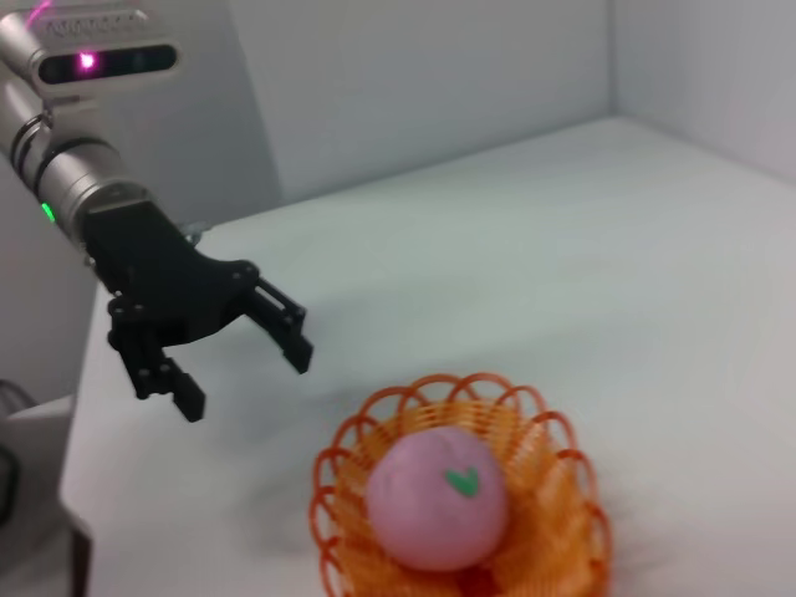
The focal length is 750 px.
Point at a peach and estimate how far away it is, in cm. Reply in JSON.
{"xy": [435, 501], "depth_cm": 31.2}
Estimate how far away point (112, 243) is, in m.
0.40
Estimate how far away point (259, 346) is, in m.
0.56
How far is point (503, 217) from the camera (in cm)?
68.8
